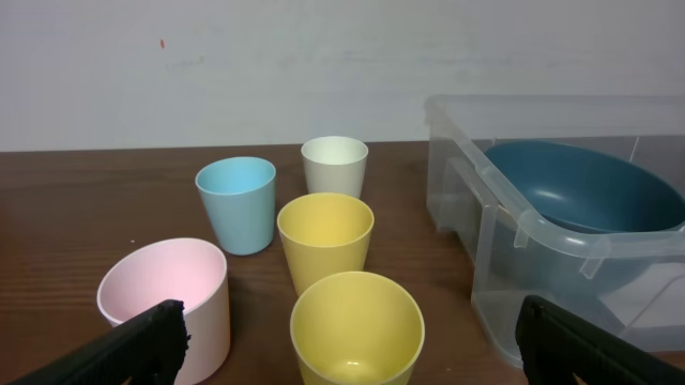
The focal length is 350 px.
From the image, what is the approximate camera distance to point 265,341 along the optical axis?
27.5cm

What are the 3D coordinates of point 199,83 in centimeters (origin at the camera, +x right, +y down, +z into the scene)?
(-22.4, -16.9, 53.4)

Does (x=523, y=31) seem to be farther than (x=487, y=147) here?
Yes

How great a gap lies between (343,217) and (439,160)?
0.426 ft

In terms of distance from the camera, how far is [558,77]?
579mm

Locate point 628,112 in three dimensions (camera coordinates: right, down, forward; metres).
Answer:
(0.338, -0.096, 0.409)

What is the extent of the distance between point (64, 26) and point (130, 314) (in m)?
0.47

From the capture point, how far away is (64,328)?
0.28 metres

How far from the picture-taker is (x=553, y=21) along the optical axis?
532 millimetres

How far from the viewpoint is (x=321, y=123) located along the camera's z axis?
585mm

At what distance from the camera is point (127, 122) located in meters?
0.56

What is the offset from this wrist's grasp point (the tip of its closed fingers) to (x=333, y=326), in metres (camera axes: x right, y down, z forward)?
(-0.007, 0.057, 0.140)

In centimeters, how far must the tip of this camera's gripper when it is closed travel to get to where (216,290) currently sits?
15.0

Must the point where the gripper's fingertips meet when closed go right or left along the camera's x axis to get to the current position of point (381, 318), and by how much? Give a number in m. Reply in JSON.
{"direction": "right", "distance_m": 0.025}

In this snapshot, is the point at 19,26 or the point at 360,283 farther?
the point at 19,26

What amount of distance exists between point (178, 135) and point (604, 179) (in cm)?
59.1

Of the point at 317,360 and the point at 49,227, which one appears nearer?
the point at 317,360

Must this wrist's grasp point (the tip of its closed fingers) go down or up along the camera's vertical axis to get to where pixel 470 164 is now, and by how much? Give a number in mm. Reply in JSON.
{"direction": "up", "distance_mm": 57}

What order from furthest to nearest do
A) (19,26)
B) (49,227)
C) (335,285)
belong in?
(19,26) → (49,227) → (335,285)

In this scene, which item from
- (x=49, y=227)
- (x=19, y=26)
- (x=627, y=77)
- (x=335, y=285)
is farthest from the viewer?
(x=627, y=77)

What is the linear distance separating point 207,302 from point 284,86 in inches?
16.14

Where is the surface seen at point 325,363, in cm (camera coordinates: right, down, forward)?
(-1.3, 12.0, 24.4)

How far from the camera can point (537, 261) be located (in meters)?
0.21

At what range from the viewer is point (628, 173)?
1.092 feet

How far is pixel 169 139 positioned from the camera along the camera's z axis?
577mm

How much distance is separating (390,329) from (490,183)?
0.387ft

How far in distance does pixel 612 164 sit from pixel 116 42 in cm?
64.4
